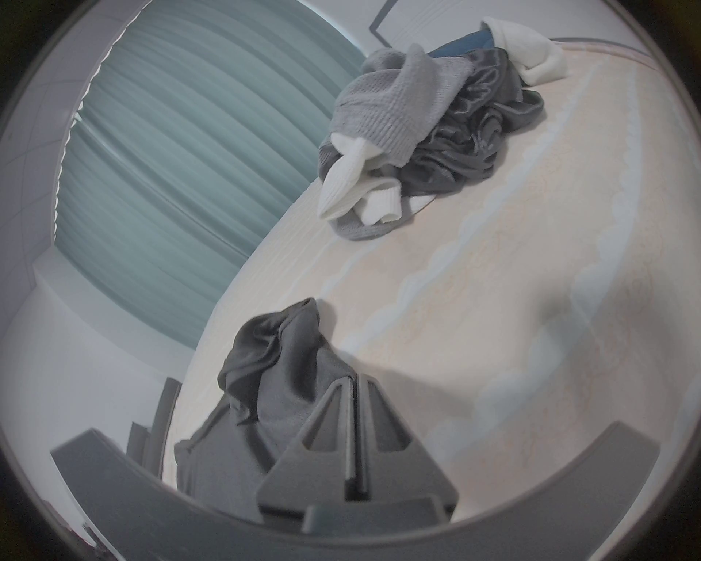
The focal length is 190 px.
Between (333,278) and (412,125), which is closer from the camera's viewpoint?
(412,125)

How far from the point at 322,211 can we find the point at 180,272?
1948 mm

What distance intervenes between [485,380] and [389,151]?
13.1cm

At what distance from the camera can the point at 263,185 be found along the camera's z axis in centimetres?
119.3

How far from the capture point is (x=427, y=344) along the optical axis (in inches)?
3.51

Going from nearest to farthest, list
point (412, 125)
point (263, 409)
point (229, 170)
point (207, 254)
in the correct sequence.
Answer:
point (412, 125) → point (263, 409) → point (229, 170) → point (207, 254)

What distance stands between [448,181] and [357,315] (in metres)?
0.122

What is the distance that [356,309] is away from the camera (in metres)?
0.141

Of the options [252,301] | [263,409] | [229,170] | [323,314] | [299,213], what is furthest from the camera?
[229,170]

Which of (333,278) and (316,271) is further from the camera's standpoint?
(316,271)

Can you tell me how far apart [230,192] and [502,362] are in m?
1.586

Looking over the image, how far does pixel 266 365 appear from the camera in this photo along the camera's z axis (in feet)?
0.438

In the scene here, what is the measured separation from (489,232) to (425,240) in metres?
0.045

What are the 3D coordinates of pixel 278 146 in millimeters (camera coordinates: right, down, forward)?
(-479, -904, 1069)

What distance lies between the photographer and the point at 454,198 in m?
0.130

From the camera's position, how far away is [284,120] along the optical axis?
0.976 metres

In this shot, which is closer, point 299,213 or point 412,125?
point 412,125

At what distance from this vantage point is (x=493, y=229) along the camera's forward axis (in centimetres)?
9.3

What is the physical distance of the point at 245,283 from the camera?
2.073ft

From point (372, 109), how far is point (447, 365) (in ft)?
0.491

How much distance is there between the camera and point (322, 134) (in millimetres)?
1086

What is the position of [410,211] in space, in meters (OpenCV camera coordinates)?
(0.051, -0.059, 0.152)

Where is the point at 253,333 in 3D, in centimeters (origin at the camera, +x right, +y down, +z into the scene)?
(-8.7, 4.7, 15.7)
